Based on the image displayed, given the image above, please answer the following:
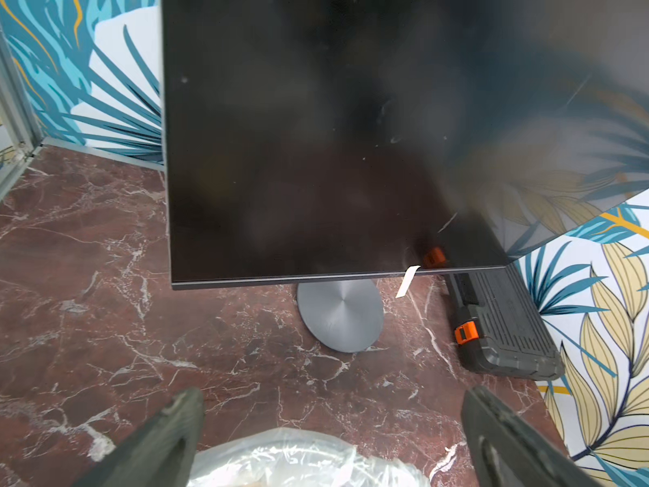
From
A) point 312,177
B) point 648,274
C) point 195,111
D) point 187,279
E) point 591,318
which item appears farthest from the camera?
point 591,318

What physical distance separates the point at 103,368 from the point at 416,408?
20.22 inches

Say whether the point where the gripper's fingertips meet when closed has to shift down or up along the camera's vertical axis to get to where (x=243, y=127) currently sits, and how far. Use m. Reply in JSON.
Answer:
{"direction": "up", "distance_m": 0.110}

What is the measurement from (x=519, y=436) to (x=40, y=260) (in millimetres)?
584

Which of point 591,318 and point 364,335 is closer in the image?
point 364,335

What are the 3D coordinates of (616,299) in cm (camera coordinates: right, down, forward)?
(67.9, 12.2, 61.1)

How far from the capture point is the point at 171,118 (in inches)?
5.40

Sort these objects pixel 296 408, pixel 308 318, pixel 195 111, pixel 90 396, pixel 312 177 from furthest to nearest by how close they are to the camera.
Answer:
pixel 308 318, pixel 296 408, pixel 90 396, pixel 312 177, pixel 195 111

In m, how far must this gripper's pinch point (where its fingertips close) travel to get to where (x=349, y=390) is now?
0.439

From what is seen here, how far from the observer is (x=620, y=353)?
0.593 meters

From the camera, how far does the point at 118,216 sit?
0.496 meters

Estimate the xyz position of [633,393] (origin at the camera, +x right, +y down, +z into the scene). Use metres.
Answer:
(0.668, 0.302, 0.567)

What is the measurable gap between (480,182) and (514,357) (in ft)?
1.687

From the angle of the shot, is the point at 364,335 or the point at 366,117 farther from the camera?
the point at 364,335

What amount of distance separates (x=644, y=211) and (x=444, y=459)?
674mm

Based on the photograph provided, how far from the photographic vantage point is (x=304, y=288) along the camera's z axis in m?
0.549

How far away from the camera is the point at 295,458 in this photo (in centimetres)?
17.1

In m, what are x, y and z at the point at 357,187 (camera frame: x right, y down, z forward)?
(0.027, -0.042, 0.218)

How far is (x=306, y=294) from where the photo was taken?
544 millimetres

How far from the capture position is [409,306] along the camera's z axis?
25.75 inches

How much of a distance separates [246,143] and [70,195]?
0.512 metres

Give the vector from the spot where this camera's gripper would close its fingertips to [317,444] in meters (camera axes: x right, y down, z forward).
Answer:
(-0.007, 0.073, 0.084)

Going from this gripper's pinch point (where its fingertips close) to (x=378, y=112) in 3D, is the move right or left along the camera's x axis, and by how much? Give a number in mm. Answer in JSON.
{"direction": "right", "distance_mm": 29}

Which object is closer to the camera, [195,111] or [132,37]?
[195,111]

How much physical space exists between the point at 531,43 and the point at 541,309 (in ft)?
2.749

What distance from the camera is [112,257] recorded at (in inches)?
17.97

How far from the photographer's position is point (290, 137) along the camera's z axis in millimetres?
163
